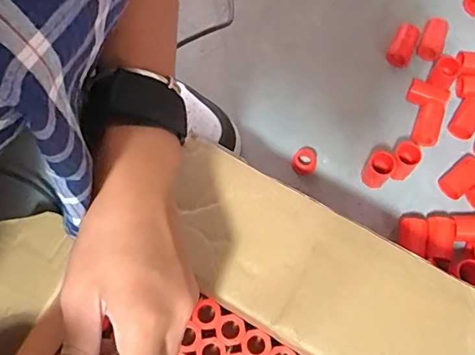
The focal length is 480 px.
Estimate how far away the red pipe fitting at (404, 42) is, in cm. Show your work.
Edges: (412, 24), (393, 65)
Actual size ≈ 4.8 cm
Size in pixels = √((412 − 393)² + (65 − 24)²) = 45 px
Depth = focal length × actual size ÷ size in pixels = 480 × 4.8 ÷ 45 = 51.2 cm
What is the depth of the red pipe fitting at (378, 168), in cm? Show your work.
Edges: (388, 151), (368, 187)
Actual size ≈ 3.9 cm
Size in pixels = √((388 − 368)² + (187 − 151)²) = 41 px
Depth = focal length × actual size ÷ size in pixels = 480 × 3.9 ÷ 41 = 45.7 cm
